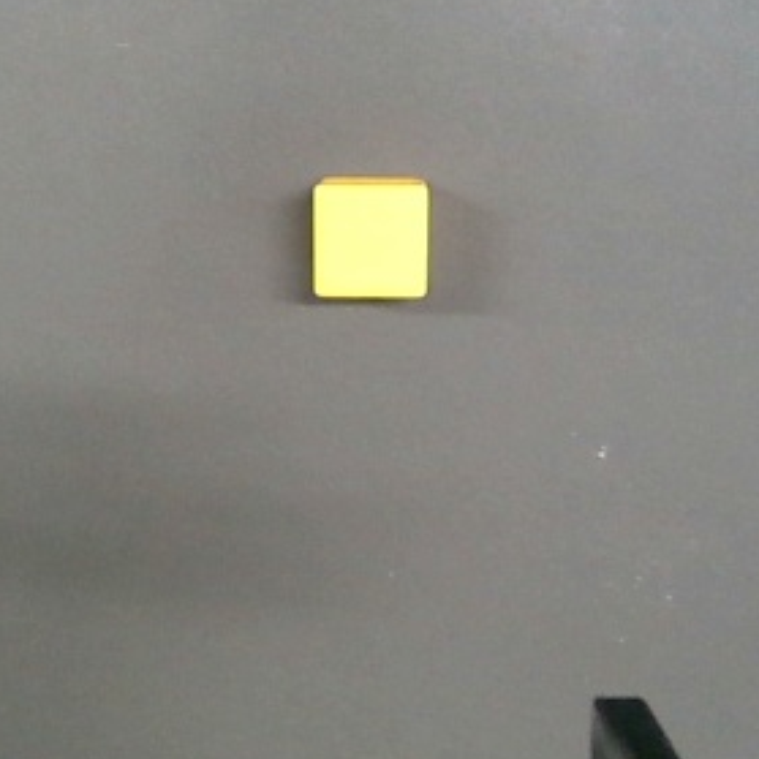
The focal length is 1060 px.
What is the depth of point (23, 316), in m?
0.537
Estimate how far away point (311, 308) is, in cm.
52.9
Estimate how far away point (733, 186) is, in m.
0.506
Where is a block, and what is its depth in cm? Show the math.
Position in the image: (371, 240)
Edge pixels: (308, 238), (431, 238)
Span in the image = 431 - 308 = 123 px
Physical span ≈ 5.4 cm
Distance = focal length × physical span / span in the image = 1060 × 5.4 / 123 = 46.5 cm
